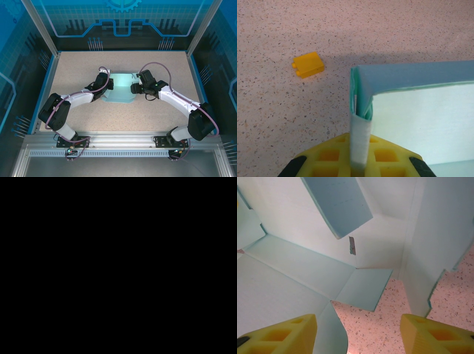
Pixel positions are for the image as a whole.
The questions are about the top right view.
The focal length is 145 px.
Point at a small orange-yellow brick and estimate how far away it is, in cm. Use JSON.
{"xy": [308, 64], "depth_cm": 22.1}
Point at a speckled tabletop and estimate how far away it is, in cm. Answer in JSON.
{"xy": [281, 118], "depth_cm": 19.2}
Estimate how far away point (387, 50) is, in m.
0.29
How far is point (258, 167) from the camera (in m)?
0.16
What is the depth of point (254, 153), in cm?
16.8
